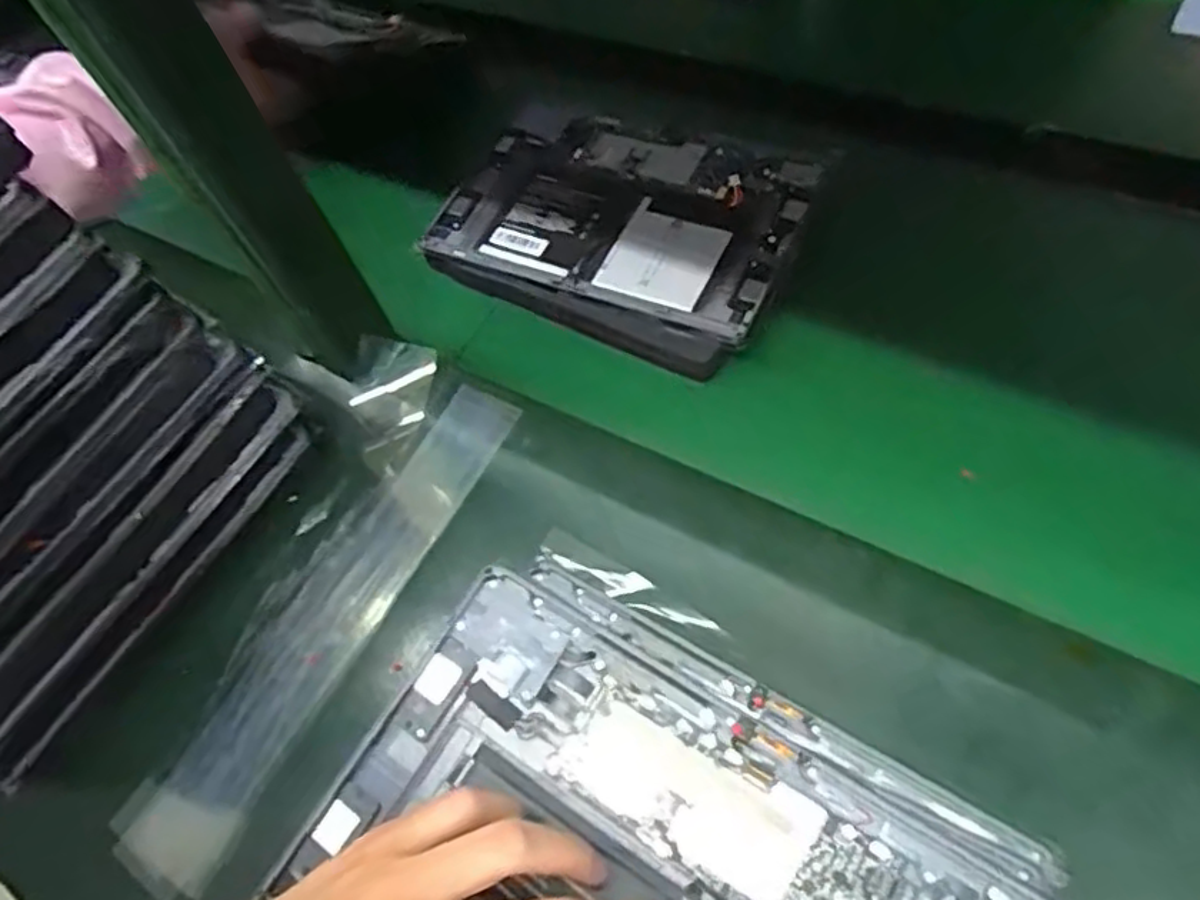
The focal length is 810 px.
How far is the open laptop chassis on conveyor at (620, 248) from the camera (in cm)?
56.8
